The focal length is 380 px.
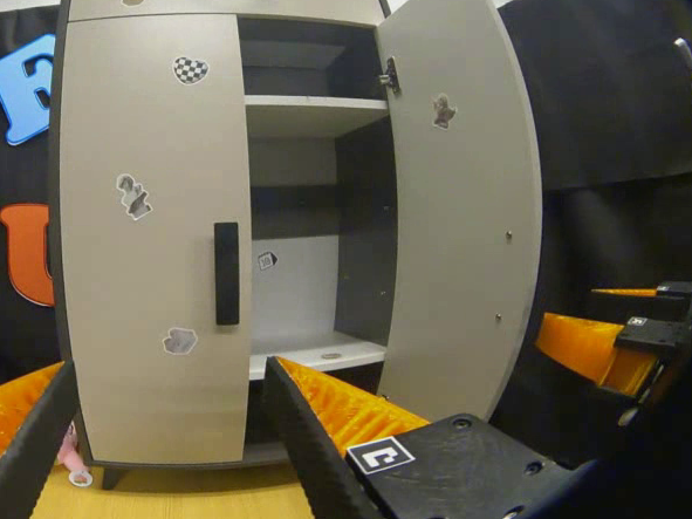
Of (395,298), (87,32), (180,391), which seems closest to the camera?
(87,32)

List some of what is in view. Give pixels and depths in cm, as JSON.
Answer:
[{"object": "black handle", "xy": [227, 273], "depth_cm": 44.1}]

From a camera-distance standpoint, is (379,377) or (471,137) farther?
(379,377)

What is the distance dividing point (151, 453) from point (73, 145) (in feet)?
1.84

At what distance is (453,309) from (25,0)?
176.7cm

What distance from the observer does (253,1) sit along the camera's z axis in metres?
0.42

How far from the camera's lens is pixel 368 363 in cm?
67.1

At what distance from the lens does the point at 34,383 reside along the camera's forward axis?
0.318 feet

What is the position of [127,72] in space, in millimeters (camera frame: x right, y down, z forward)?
(-260, -274, 360)

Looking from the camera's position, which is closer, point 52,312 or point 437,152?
point 437,152

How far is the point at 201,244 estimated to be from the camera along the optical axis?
444mm

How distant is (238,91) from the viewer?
43.2 centimetres

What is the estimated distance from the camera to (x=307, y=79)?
742 mm

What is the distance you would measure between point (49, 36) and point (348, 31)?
78.5 centimetres

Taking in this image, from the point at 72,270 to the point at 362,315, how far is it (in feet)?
1.75

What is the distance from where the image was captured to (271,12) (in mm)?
436

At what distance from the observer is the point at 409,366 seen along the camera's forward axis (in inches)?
21.60

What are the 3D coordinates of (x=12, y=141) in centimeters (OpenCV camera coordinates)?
(-78.3, -31.8, 59.0)
